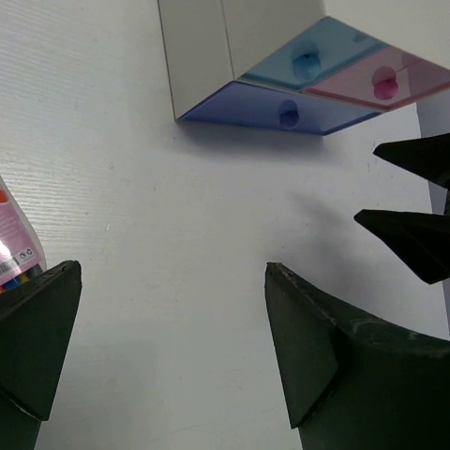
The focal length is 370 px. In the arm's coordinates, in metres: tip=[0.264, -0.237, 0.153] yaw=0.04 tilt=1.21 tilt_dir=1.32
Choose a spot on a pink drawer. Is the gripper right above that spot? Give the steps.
Pink drawer: at (392, 79)
Where the gripper would land: (59, 287)
Error right in the picture ≈ 0.219 m
Error up in the picture ≈ 0.176 m
Picture right, in the arm's axes = (cos(yaw), sin(yaw)) = (cos(0.04), sin(0.04)) = (0.999, 0.040)
Picture up, in the arm's axes = (-sin(yaw), cos(yaw)) = (-0.040, 0.999)
Move = error right · picture right + error up · picture up = 0.219 · (0.999, 0.040) + 0.176 · (-0.040, 0.999) = (0.212, 0.185) m
Goal = tip + move = (0.264, -0.237) + (0.212, 0.185) = (0.476, -0.052) m
Length of the move = √(0.212² + 0.185²) = 0.281 m
Lined up (within 0.02 m)? 0.281 ≥ 0.02, so no
